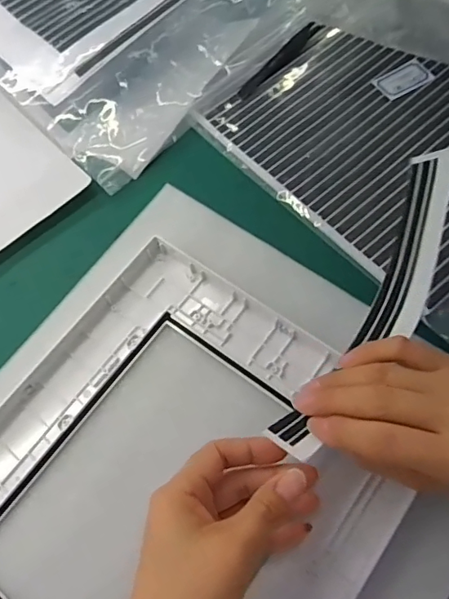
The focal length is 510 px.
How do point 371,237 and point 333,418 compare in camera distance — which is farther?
point 371,237

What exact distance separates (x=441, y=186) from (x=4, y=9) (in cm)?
43.6

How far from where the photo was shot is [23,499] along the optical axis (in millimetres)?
343

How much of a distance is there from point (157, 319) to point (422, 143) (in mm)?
284

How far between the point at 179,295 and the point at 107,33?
270 millimetres

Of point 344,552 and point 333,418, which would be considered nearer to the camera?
point 333,418

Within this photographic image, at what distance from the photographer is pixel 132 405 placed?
0.364m

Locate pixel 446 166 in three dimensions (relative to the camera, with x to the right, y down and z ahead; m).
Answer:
(0.142, -0.086, 0.333)

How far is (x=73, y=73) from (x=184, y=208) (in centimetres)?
16.6

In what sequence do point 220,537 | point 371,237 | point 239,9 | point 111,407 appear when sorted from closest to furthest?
point 220,537
point 111,407
point 371,237
point 239,9

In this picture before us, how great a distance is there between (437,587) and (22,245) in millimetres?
384

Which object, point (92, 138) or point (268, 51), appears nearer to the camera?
point (92, 138)

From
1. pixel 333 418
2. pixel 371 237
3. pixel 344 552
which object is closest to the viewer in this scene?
pixel 333 418

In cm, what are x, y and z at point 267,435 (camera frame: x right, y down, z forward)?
(2.6, 8.4, 31.6)

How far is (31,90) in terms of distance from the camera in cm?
45.2

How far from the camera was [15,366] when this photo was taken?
1.245 feet

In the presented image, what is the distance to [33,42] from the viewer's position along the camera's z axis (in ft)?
1.523

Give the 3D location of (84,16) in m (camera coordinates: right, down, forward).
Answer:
(-0.134, -0.270, 0.482)

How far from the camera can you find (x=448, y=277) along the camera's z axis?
0.399m

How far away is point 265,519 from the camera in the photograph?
264 millimetres

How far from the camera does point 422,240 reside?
13.33 inches

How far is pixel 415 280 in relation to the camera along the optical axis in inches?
13.17

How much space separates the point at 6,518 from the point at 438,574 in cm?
27.5
